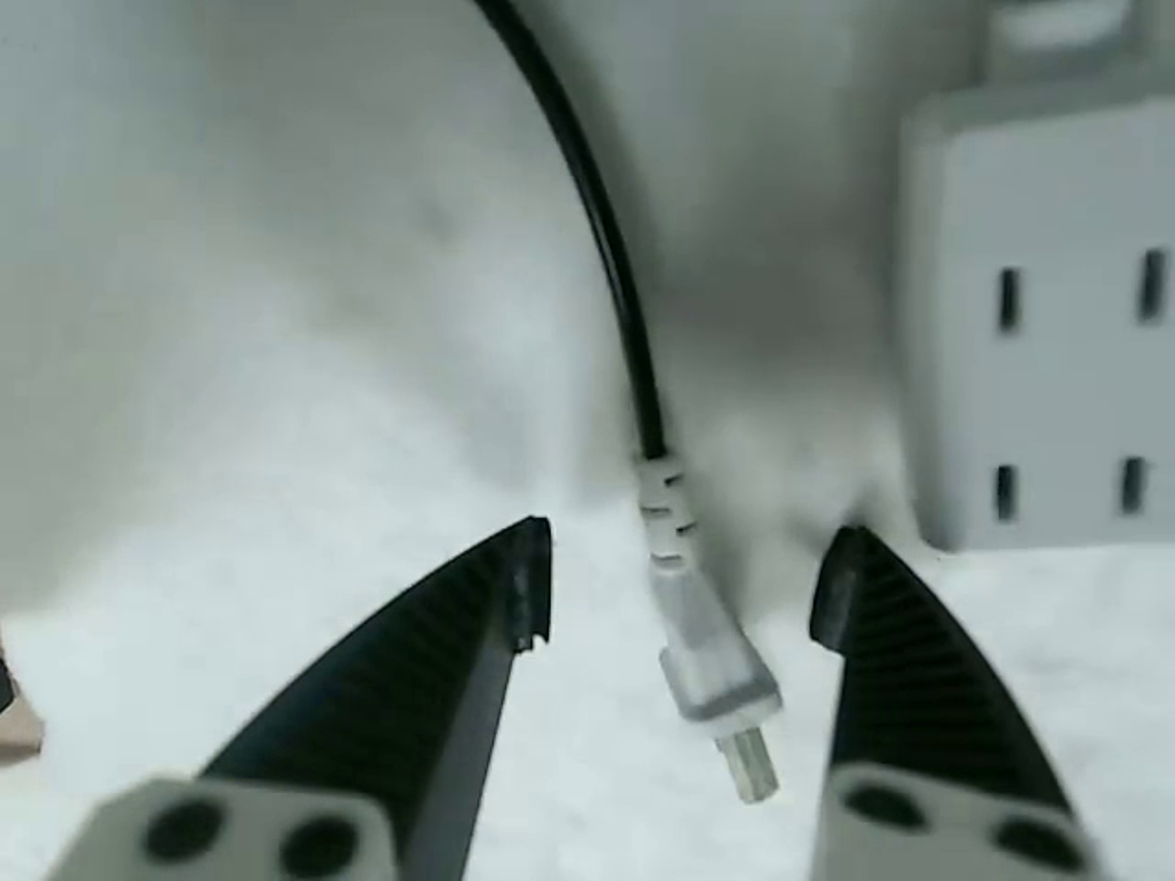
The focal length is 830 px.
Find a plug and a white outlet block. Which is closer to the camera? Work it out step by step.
Plug: at (724, 689), depth ≈ 13.3 cm
White outlet block: at (1038, 184), depth ≈ 8.2 cm
Compare the depths: 8.2 < 13.3
Closer to the camera: white outlet block
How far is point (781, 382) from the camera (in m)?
0.116
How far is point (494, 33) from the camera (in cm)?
10.0
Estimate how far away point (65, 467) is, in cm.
14.6
